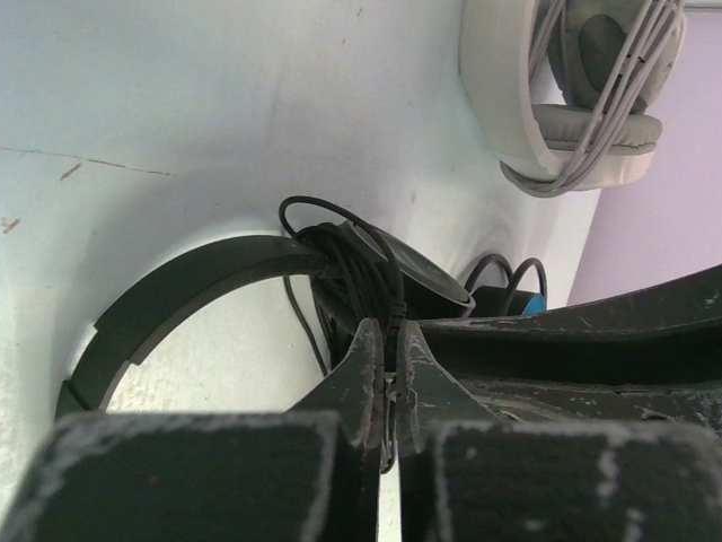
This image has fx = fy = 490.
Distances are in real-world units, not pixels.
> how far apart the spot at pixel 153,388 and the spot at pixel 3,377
4.7 centimeters
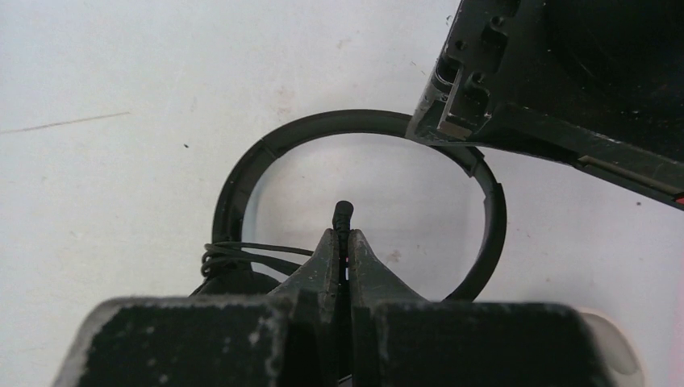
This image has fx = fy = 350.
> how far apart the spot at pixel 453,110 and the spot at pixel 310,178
16.6 centimeters
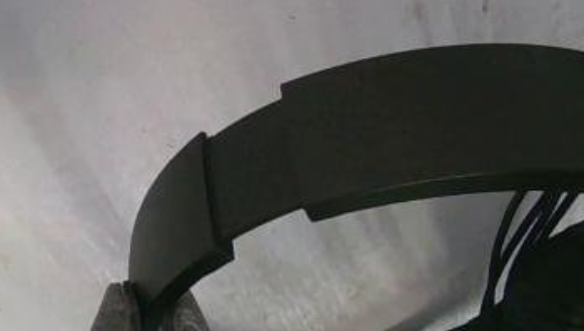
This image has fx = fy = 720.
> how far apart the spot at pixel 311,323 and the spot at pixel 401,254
3.6 centimeters
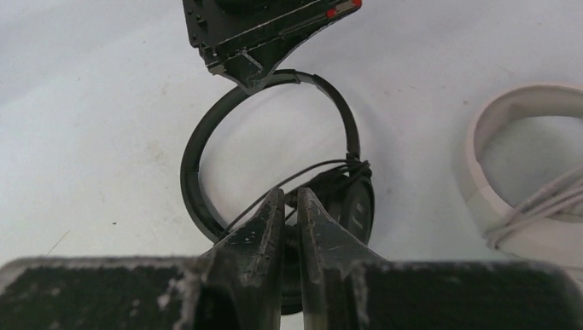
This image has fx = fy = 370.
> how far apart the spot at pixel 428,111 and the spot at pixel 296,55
14.8 centimeters
